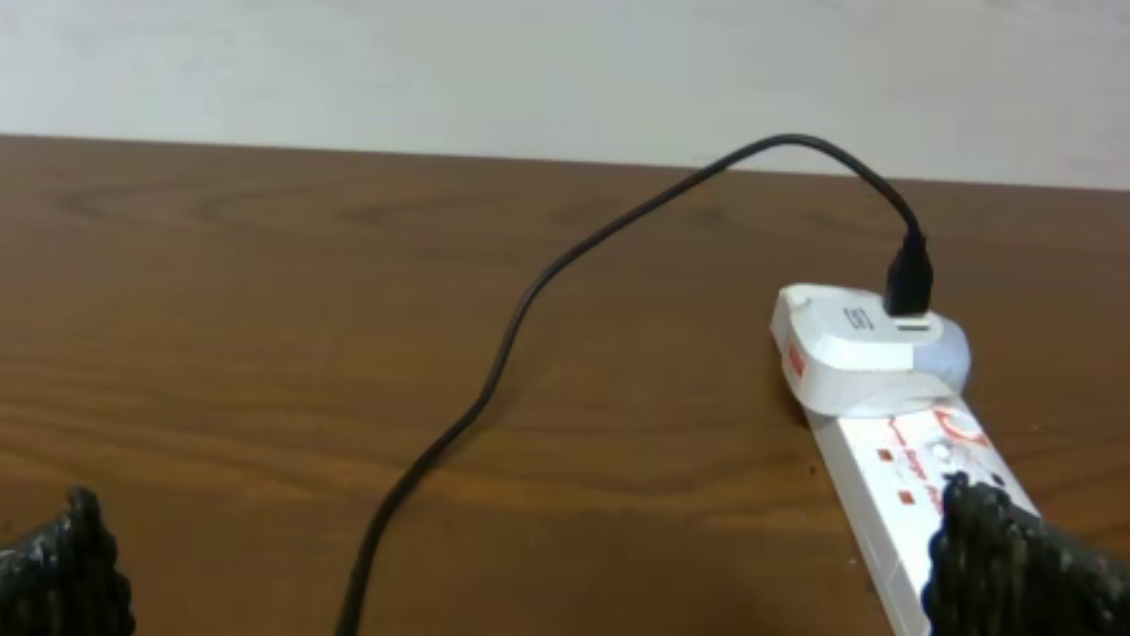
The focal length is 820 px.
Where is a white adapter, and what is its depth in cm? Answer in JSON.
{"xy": [876, 367], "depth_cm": 32.0}
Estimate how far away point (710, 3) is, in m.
0.558
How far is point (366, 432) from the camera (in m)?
0.353
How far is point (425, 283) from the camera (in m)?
0.456
